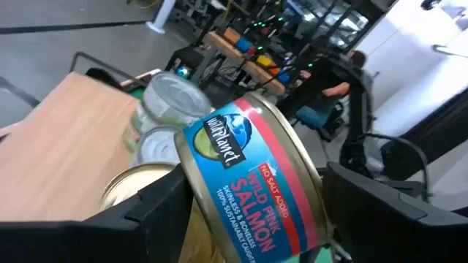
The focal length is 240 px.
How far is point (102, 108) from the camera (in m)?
0.398
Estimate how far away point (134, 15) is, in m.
3.194
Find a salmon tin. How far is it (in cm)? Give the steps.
Position in the image: (248, 175)
Edges: (202, 207), (309, 157)
Size in pixels = sqrt((309 - 202)^2 + (207 - 157)^2) = 118 px
Actual size ≈ 4.5 cm
Distance from the camera = focal length * actual size / size in pixels = 240 * 4.5 / 118 = 9.2 cm
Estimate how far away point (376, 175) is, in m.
0.408
